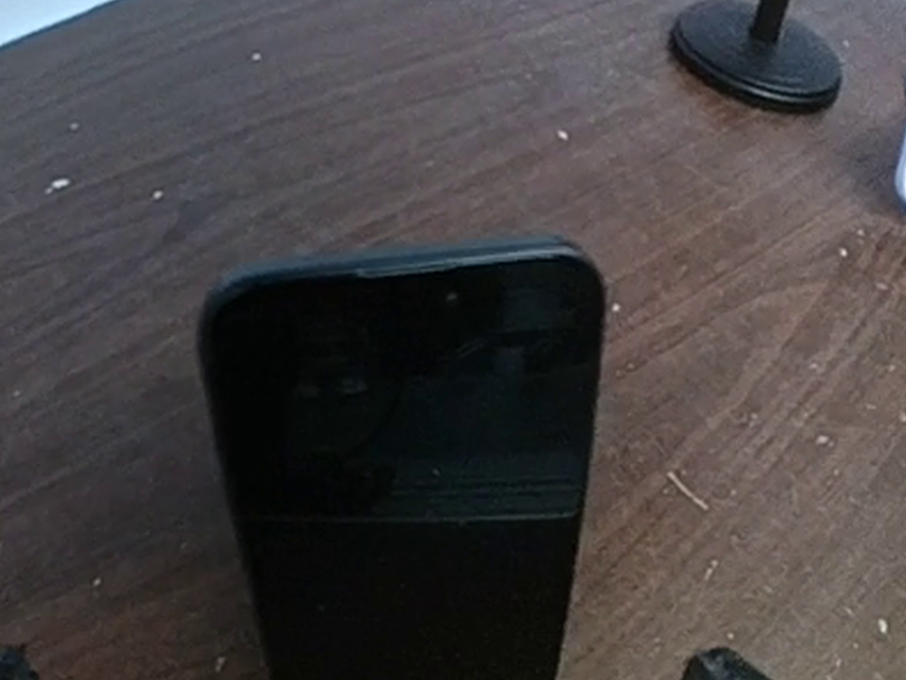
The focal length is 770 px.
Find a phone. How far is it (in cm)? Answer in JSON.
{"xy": [403, 396], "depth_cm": 13.6}
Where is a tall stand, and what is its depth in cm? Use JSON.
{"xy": [759, 56], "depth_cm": 39.5}
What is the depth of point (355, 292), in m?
0.127
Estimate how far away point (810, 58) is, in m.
0.398
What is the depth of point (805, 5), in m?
0.476
